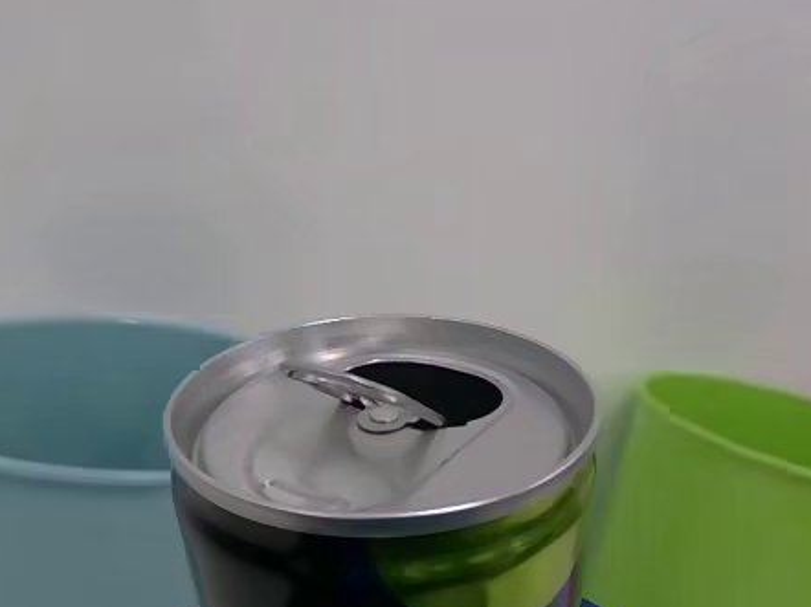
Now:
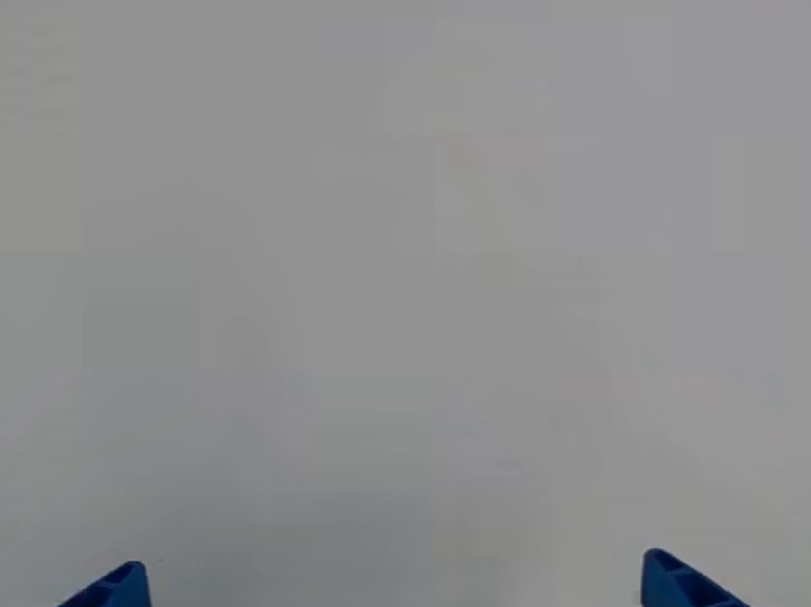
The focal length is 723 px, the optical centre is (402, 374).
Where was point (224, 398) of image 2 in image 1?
[141, 98]
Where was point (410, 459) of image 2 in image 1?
[248, 161]
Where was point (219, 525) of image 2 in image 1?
[128, 186]
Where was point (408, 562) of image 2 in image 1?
[244, 238]
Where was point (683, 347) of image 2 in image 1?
[411, 117]
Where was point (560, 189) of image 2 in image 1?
[337, 9]
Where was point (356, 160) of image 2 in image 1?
out of view
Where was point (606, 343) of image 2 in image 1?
[365, 105]
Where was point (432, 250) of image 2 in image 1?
[265, 29]
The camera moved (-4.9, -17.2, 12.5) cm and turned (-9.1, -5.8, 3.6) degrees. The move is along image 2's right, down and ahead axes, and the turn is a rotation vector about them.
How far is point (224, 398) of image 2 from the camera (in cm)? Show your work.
Match in image 1: (141, 98)
Lens distortion: small
Without the rotation = (141, 98) rotated by (9.1, 5.8, -3.6) degrees = (184, -15)
Disparity in y = -15 − 398 = -413 px
Pixels from centre = -15 − 374 = -389 px
Depth = (focal length × move down − pixels from centre × move ahead) / disparity = (723 × (-17.2) − (-389) × 12.5) / (-413) = (-12435.6 − (-4862.5)) / (-413) = -7573.1 / (-413) = 18.3 cm
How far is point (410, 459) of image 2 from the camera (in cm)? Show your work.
Match in image 1: (248, 161)
Lens distortion: small
Without the rotation = (248, 161) rotated by (9.1, 5.8, -3.6) degrees = (299, 43)
Disparity in y = 43 − 459 = -416 px
Pixels from centre = 43 − 374 = -331 px
Depth = (focal length × move down − pixels from centre × move ahead) / disparity = (723 × (-17.2) − (-331) × 12.5) / (-416) = (-12435.6 − (-4137.5)) / (-416) = -8298.1 / (-416) = 19.9 cm
